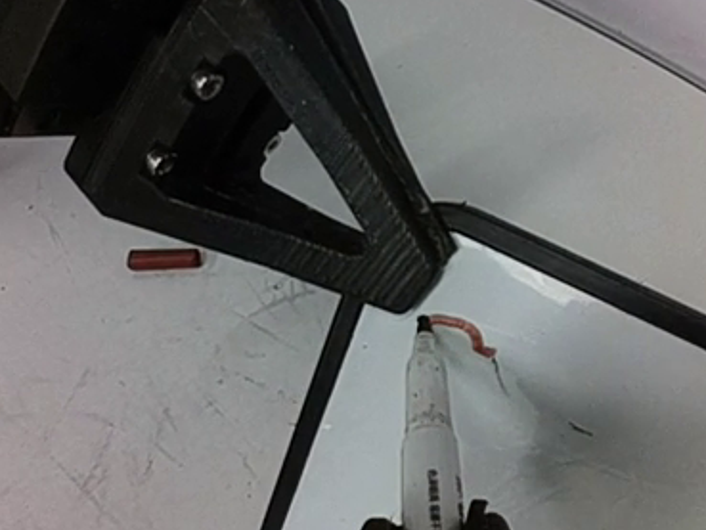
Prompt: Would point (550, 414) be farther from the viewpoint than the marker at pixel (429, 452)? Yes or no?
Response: yes

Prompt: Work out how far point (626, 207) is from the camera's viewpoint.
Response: about 39.7 cm

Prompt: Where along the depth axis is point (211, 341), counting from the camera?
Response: about 34.3 cm

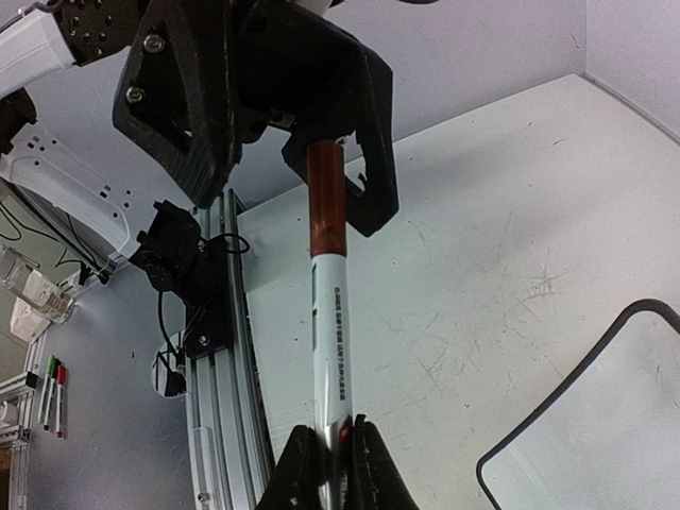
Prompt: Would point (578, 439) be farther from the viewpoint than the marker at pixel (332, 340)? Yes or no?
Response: yes

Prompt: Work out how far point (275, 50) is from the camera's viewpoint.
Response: about 12.7 cm

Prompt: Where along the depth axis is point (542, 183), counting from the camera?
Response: about 43.1 cm

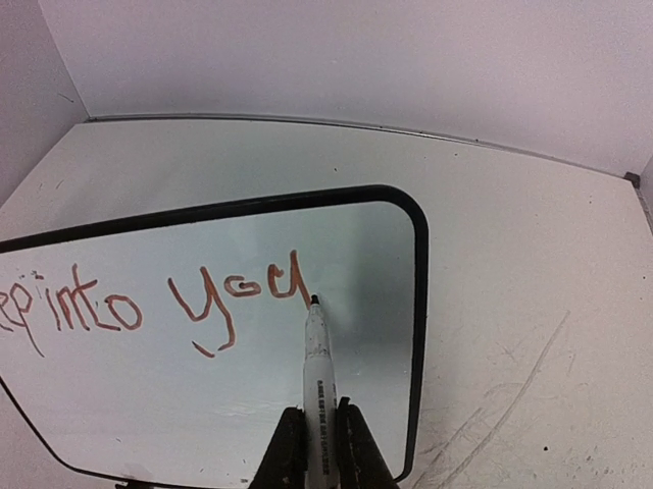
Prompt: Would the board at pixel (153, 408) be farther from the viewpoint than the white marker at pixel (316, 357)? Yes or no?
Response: yes

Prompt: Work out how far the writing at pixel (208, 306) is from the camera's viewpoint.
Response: about 15.0 cm

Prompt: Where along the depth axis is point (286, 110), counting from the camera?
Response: about 56.1 cm

